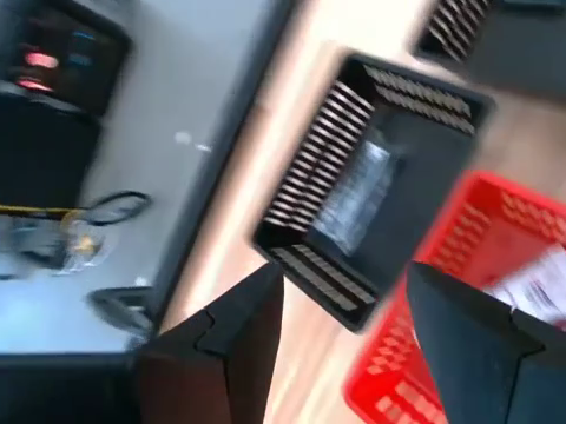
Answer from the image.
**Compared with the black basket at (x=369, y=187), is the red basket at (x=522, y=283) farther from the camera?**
no

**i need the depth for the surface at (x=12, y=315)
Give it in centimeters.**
I'd say 273.3 centimeters.

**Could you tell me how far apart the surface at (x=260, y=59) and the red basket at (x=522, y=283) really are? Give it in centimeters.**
They're about 29.2 centimeters apart.

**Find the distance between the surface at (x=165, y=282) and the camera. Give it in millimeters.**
About 407 millimeters from the camera.

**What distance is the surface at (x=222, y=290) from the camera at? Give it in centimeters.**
Maybe 37.6 centimeters.

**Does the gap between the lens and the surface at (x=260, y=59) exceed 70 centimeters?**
no

